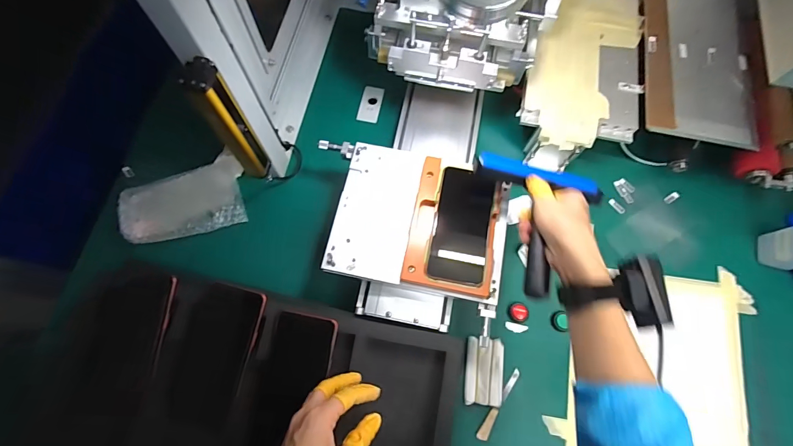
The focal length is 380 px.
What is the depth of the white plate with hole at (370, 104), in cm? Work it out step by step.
Edges: (375, 87), (366, 122)
True size parallel to the image plane ≈ 7.1 cm
Apparent size = √((375 − 366)² + (122 − 87)²) = 36 px
Distance from the camera = focal length × true size ÷ apparent size = 380 × 7.1 ÷ 36 = 74.9 cm
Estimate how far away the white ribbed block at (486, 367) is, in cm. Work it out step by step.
Edges: (487, 337), (484, 405)
True size parallel to the image plane ≈ 10.4 cm
Apparent size = √((487 − 484)² + (405 − 337)²) = 68 px
Distance from the camera = focal length × true size ÷ apparent size = 380 × 10.4 ÷ 68 = 58.1 cm
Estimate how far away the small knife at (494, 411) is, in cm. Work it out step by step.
Edges: (515, 368), (480, 440)
True size parallel to the image plane ≈ 12.3 cm
Apparent size = √((515 − 480)² + (440 − 368)²) = 80 px
Distance from the camera = focal length × true size ÷ apparent size = 380 × 12.3 ÷ 80 = 58.4 cm
